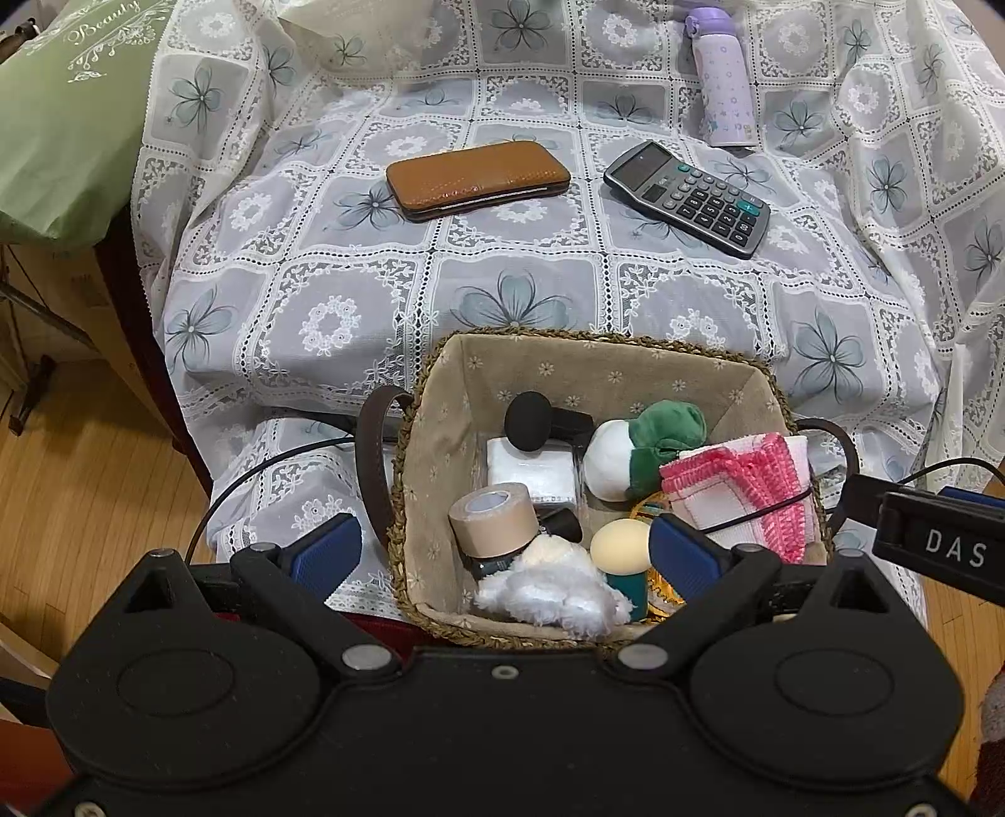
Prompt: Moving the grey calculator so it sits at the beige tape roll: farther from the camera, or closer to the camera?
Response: Closer

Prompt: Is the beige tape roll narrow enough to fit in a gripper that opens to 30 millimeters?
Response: No

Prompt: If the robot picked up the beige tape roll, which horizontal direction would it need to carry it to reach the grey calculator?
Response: Right

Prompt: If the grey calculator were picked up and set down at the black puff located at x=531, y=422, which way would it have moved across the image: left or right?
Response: Left

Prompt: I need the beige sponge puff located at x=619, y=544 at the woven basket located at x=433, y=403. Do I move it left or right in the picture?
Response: Left

